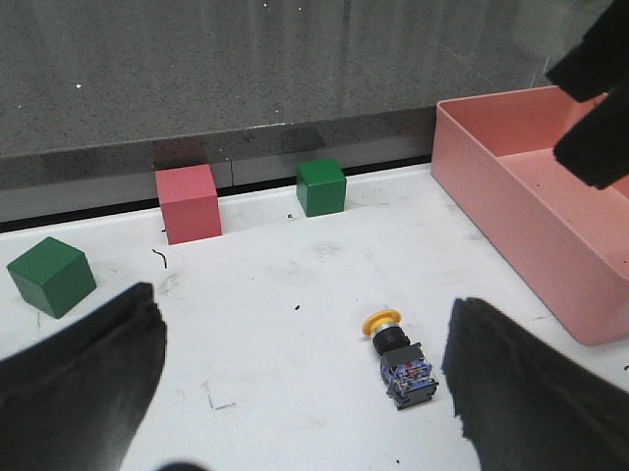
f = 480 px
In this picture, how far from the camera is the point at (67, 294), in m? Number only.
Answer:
0.457
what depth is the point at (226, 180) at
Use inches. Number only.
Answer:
23.5
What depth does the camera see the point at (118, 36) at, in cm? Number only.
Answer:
74.0
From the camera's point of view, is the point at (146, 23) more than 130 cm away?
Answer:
no
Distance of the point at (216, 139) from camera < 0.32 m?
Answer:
no
